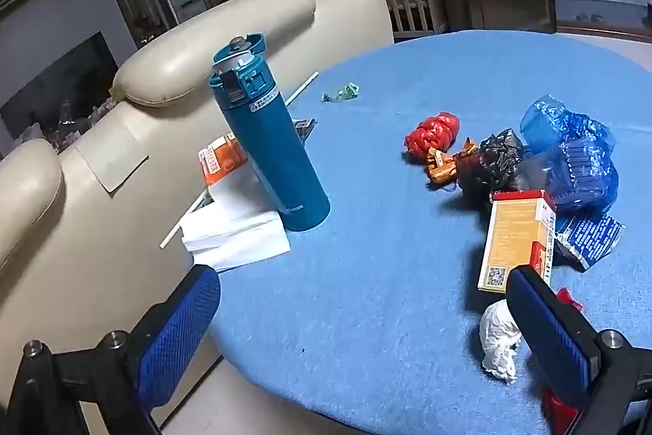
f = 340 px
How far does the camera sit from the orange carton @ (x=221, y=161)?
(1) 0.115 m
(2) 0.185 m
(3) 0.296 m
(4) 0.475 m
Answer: (4) 0.475 m
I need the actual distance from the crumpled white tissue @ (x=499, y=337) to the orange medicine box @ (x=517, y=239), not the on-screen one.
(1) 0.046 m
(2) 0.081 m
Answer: (2) 0.081 m
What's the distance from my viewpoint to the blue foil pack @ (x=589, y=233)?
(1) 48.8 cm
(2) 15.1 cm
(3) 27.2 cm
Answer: (3) 27.2 cm
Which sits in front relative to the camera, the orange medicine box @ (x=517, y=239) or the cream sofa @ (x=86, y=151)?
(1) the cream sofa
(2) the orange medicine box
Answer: (2) the orange medicine box
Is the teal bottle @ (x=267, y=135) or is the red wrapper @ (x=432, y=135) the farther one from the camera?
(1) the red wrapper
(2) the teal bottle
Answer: (1) the red wrapper
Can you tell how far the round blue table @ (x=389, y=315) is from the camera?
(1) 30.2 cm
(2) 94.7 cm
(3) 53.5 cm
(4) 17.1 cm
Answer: (1) 30.2 cm
